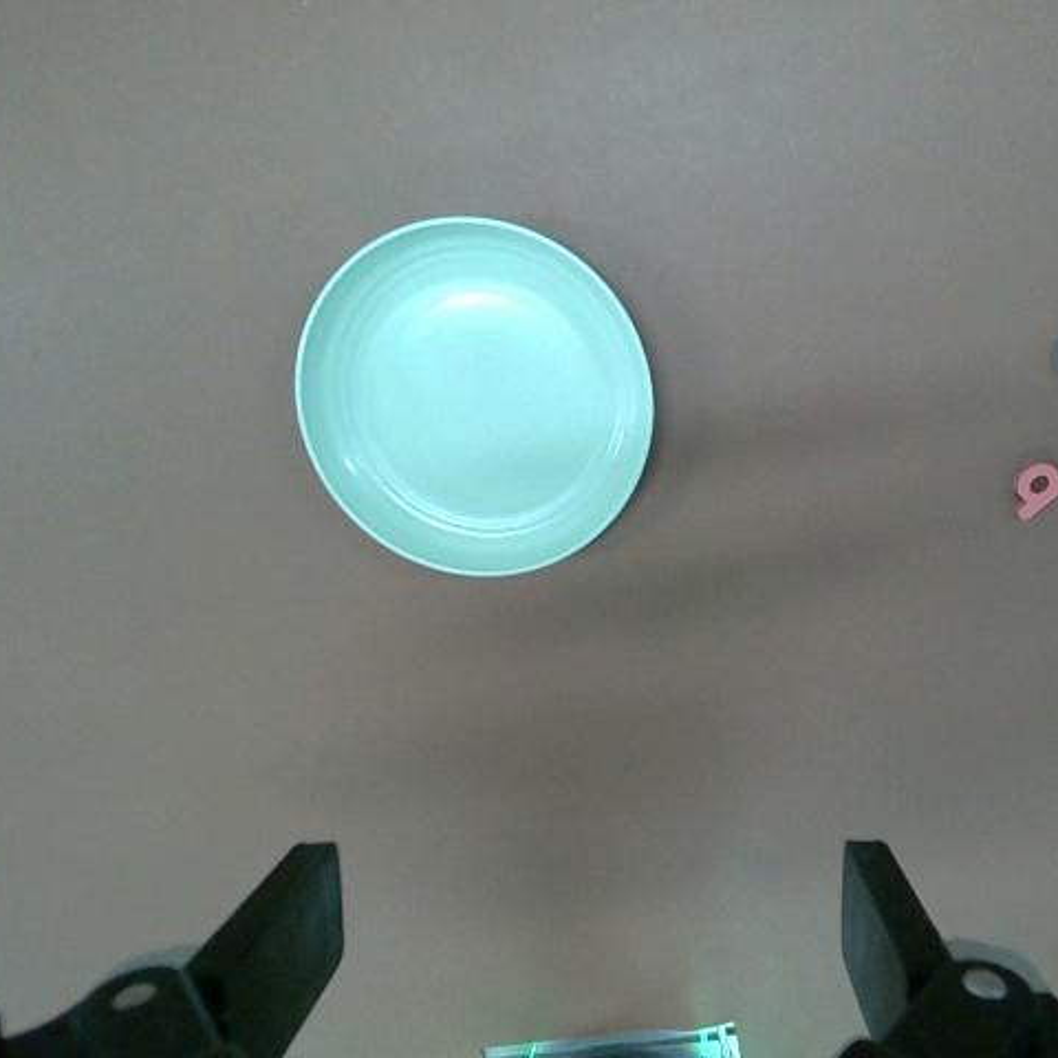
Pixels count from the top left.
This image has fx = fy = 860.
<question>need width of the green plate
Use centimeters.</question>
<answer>That'd be about 19.7 cm.</answer>
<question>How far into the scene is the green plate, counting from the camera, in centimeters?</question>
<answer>Roughly 48.5 cm from the viewpoint.</answer>
